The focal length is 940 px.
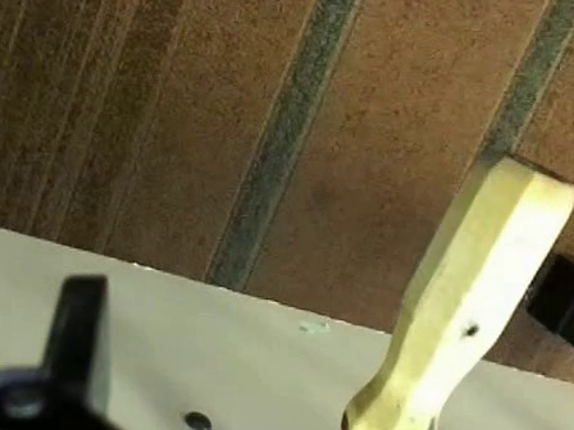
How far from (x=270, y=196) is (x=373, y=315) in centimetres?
26.3

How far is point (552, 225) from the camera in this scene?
335mm

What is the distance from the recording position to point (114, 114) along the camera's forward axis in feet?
3.714

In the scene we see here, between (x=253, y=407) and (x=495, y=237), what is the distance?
0.204 metres

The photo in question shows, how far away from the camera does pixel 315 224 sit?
1.292m

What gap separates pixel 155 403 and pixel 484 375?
0.331 metres

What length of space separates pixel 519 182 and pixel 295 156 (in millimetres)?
918

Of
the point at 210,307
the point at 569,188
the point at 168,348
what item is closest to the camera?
the point at 569,188

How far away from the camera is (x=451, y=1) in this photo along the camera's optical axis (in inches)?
48.60

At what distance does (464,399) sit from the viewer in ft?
2.102

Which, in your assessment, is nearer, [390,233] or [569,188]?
[569,188]

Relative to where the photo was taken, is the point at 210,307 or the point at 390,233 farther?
the point at 390,233

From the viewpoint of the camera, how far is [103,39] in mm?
1091

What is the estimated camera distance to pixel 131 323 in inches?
20.30

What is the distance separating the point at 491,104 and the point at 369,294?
1.032ft

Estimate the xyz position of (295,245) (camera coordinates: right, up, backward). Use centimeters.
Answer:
(0.9, -4.1, -129.3)

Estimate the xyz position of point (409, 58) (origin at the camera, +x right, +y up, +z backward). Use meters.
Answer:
(0.156, 0.204, -1.244)

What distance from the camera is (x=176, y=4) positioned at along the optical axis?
3.632 ft

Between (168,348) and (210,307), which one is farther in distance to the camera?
(210,307)

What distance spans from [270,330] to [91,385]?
467 mm

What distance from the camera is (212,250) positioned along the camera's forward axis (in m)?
1.251

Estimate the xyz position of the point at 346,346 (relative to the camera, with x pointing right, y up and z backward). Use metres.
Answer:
(0.038, -0.086, -0.626)

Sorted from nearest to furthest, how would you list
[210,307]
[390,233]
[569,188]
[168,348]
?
[569,188] → [168,348] → [210,307] → [390,233]
